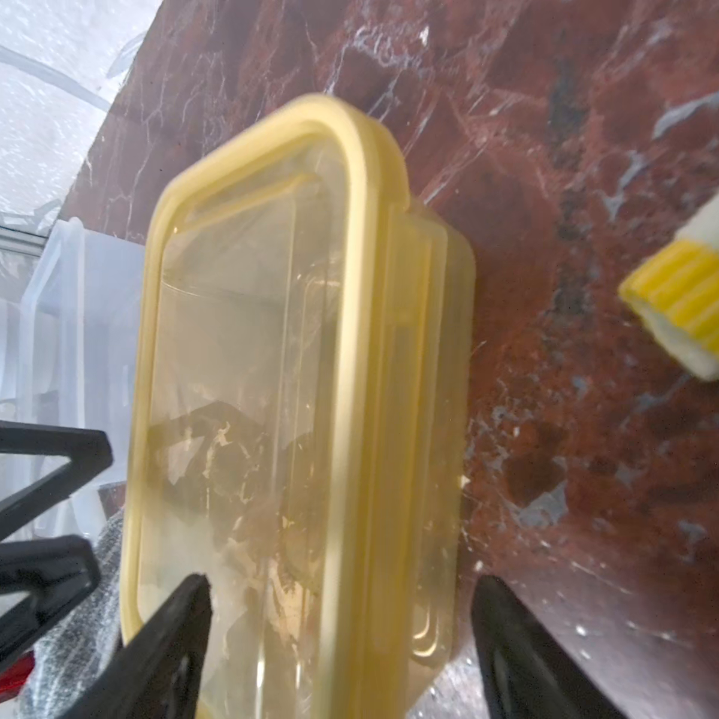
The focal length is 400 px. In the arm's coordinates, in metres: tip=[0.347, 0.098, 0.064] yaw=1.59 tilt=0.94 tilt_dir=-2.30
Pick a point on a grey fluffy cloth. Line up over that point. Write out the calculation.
Grey fluffy cloth: pixel (77, 647)
Spot straight below the gripper: (457, 542)
Error right in the picture: about -0.203 m
Error up in the picture: about -0.082 m
Picture right, in the arm's axes = (cos(yaw), sin(yaw)) = (cos(1.59), sin(1.59)) = (-0.019, 1.000)
Picture up, in the arm's axes = (-sin(yaw), cos(yaw)) = (-1.000, -0.019)
Move = error right * picture right + error up * picture up = -0.203 * (-0.019, 1.000) + (-0.082) * (-1.000, -0.019) = (0.086, -0.201) m
Target = tip + move = (0.347, 0.098) + (0.086, -0.201) = (0.433, -0.103) m
Length of the move = sqrt(0.086^2 + (-0.201)^2) = 0.219 m
Lined up before moving (within 0.02 m)? 0.219 >= 0.02, so no
